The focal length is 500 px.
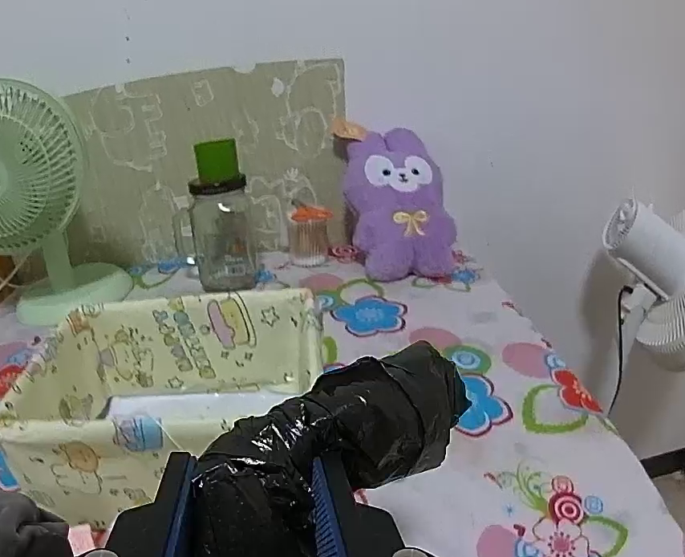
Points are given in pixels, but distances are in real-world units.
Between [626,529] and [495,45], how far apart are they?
655 mm

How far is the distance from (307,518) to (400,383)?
43 millimetres

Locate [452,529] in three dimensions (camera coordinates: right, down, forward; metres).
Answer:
(0.073, 0.150, 0.271)

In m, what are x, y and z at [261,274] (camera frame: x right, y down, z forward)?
(-0.107, -0.006, 0.650)

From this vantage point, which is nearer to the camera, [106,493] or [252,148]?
[106,493]

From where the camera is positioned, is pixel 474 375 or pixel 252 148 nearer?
pixel 474 375

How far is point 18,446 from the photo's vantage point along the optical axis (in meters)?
0.218

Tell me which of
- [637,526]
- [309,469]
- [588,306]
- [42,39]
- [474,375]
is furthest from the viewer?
[588,306]

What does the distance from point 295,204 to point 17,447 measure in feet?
1.805

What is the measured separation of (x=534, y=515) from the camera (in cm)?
27.7

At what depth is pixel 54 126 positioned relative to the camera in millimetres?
439

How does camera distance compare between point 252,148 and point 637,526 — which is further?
point 252,148

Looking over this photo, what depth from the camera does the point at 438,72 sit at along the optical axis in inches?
26.62

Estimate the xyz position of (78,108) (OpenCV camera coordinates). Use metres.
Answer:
(-0.369, -0.260, 0.616)

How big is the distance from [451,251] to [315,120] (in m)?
0.260

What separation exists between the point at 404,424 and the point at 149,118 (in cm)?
65.1

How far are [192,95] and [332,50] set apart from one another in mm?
206

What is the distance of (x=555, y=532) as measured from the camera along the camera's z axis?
0.864 feet

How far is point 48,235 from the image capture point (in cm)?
49.8

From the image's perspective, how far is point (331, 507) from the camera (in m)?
0.089

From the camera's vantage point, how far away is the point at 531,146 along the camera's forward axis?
0.736 metres

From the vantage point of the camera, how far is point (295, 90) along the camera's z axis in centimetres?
66.0

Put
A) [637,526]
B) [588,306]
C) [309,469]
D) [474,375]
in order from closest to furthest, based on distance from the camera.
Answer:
[309,469]
[637,526]
[474,375]
[588,306]
